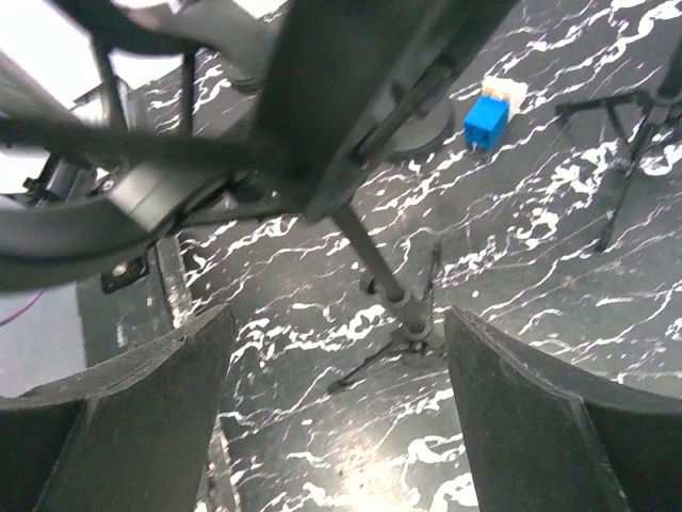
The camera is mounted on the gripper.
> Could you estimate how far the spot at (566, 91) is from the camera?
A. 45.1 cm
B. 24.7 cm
A
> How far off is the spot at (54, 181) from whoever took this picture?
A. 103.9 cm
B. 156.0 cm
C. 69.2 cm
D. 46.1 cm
D
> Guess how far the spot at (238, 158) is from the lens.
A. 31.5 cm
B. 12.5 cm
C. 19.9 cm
B
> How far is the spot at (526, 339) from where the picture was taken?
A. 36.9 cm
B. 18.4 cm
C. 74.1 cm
A
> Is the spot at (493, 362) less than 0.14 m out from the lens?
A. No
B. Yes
B
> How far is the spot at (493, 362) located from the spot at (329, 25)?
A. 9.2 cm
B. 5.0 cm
A
